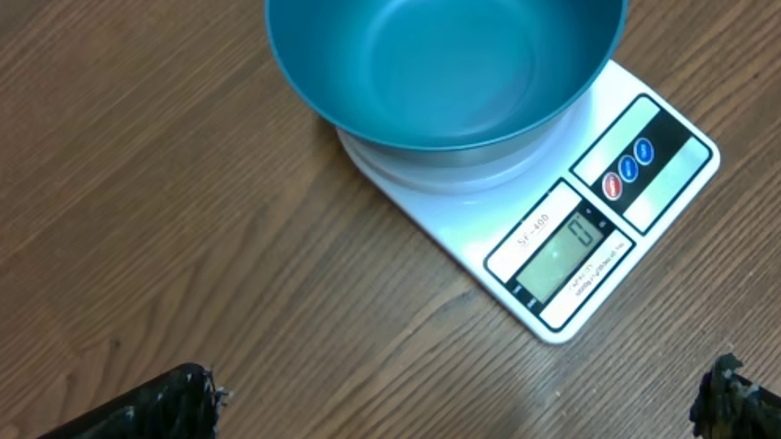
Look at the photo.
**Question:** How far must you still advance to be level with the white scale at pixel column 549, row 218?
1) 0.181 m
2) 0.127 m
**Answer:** 1

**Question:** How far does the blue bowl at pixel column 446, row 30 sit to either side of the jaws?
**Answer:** 0.010 m to the left

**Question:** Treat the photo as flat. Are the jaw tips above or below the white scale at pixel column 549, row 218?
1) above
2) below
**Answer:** 2

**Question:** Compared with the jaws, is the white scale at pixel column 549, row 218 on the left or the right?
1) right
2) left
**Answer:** 1

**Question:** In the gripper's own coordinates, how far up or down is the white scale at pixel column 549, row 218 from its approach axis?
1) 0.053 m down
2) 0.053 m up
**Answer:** 1

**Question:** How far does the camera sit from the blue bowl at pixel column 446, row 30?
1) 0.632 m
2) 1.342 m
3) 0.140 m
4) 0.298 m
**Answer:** 4

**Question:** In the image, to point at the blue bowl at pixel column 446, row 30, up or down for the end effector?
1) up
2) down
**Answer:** 1

